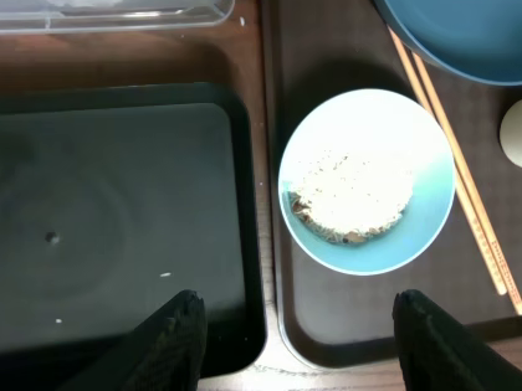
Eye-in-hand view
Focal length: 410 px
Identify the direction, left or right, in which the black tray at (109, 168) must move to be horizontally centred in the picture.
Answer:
Right
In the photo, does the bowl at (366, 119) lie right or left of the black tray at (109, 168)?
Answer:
Right
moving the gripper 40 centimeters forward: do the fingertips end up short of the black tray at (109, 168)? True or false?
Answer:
False
